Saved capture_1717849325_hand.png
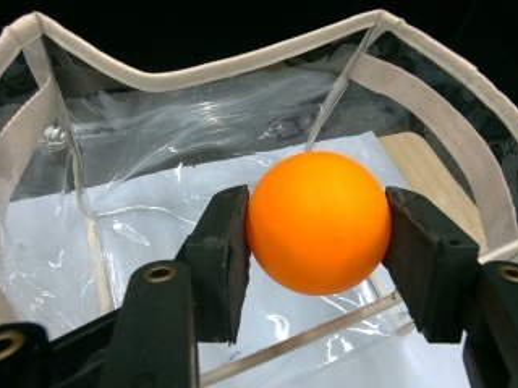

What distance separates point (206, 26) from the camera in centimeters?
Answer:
67.7 cm
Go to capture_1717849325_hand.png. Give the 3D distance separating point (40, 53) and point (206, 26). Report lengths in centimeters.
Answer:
55.0 cm
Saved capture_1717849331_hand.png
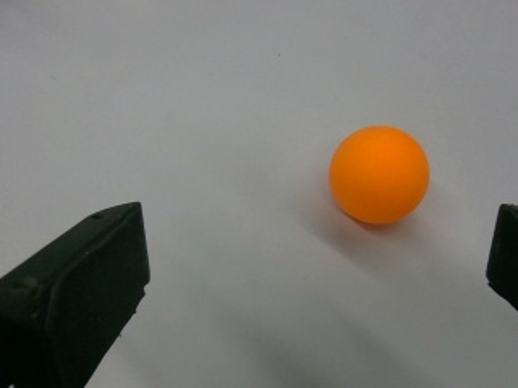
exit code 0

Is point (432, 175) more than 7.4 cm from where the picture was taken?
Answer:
Yes
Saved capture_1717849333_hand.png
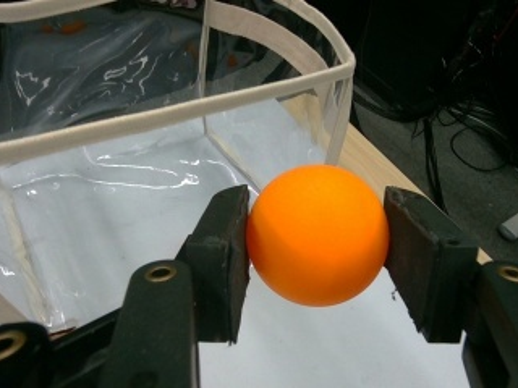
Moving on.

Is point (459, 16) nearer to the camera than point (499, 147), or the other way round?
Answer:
Point (459, 16)
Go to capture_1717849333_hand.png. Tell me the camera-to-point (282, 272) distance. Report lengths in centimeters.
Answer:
8.6 cm
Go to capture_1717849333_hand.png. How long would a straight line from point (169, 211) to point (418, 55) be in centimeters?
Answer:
137.9 cm
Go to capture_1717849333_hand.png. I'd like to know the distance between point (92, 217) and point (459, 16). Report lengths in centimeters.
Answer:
146.9 cm
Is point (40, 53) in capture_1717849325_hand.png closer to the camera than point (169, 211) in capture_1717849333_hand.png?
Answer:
Yes
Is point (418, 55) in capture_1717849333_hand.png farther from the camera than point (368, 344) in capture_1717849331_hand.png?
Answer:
Yes
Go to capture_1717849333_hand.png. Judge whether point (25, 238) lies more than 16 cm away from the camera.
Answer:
Yes
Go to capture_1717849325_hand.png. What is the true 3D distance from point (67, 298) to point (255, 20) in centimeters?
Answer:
63.5 cm
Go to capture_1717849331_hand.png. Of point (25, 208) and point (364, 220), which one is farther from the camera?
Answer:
Point (25, 208)
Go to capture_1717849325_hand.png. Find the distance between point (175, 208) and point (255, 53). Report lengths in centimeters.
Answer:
21.1 cm
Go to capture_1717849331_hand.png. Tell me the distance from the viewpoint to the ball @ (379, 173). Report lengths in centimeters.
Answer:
12.5 cm
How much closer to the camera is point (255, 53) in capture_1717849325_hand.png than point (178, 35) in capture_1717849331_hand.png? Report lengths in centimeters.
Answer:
4.2 cm
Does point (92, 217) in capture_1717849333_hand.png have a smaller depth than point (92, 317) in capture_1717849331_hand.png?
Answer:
No
